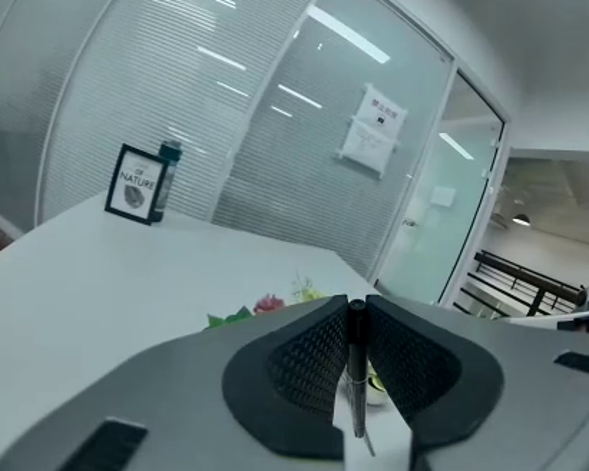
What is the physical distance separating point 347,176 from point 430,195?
1.22 m

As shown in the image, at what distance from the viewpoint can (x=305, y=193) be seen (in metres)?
1.20

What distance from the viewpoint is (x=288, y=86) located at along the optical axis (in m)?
0.98

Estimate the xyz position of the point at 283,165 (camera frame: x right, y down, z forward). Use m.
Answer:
(-0.070, -0.367, 1.125)

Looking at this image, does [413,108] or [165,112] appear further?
[413,108]

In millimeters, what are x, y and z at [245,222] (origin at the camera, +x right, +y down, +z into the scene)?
(-262, -65, 1200)

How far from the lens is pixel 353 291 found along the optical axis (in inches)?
29.01

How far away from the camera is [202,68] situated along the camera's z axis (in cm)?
89.5

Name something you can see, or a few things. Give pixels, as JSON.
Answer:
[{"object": "marker", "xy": [357, 371]}]

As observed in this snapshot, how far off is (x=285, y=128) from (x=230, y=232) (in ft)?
1.99

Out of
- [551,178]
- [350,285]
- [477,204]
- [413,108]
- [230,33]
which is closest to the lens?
[350,285]

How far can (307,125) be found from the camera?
1.07 m

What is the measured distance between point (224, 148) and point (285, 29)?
2.385ft

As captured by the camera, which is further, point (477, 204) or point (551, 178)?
point (551, 178)

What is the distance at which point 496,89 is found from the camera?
1.08 meters

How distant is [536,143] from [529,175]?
9.142ft

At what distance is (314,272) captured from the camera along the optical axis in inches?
31.12

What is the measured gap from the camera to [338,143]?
112.1cm
